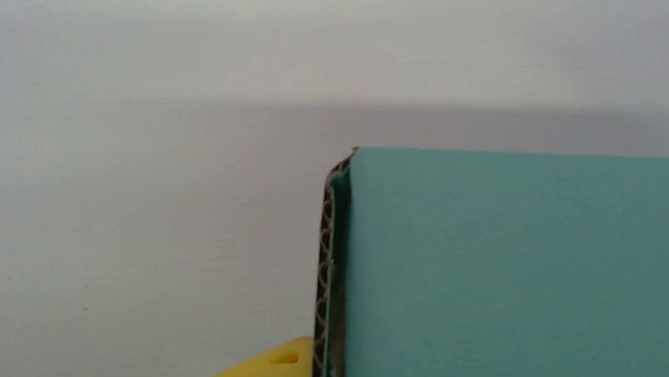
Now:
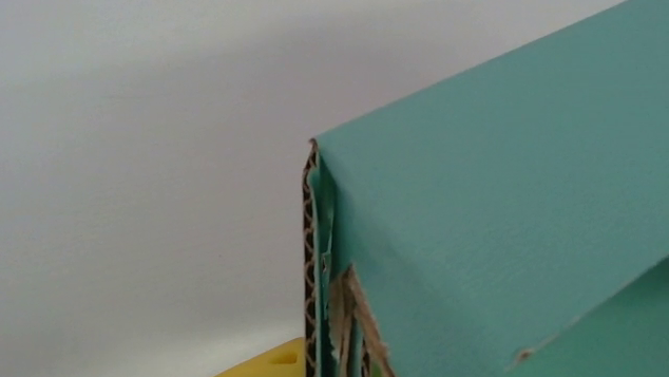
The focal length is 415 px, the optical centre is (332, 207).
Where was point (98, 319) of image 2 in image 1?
[213, 307]
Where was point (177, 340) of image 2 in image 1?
hidden
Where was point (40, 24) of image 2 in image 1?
[197, 12]
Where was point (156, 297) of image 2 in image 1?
[274, 294]
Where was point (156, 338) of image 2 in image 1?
[269, 339]
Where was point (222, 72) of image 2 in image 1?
[360, 77]
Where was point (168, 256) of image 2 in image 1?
[290, 253]
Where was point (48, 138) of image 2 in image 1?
[188, 116]
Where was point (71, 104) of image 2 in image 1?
[214, 87]
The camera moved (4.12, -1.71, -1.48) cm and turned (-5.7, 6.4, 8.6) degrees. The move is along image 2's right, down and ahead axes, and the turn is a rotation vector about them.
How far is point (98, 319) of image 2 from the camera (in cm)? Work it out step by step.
Match in image 1: (213, 307)
Lens distortion: small
Corrected for the turn = (213, 307) rotated by (5.7, -6.4, -8.6) degrees = (178, 287)
Shift in x = 178 - 98 = 80 px
Pixels from centre = 178 - 332 = -154 px
Depth = (focal length · move right - pixels from centre · move ahead) / shift = (415 · 4.12 - (-154) · (-1.48)) / 80 = (1709.8 - 227.92) / 80 = 1481.88 / 80 = 18.5 cm
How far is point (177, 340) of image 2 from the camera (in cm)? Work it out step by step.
Match in image 1: hidden, so can't triangulate
Estimated depth ≈ 18.5 cm
